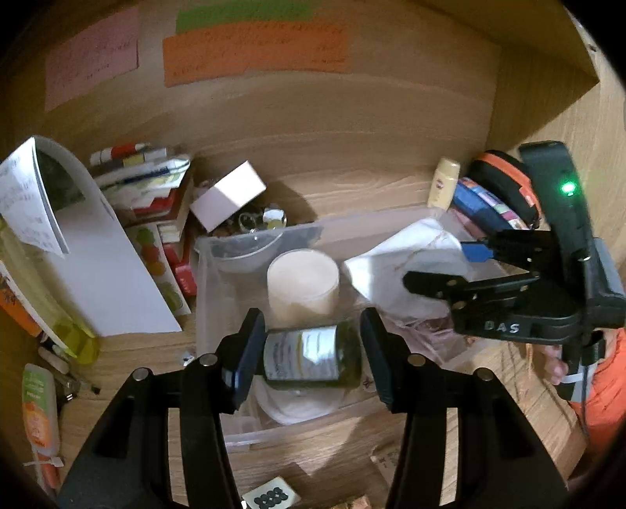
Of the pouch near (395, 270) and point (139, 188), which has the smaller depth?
point (139, 188)
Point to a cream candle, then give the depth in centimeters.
(303, 284), 16.6 centimeters
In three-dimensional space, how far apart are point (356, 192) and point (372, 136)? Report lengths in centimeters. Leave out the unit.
8.7
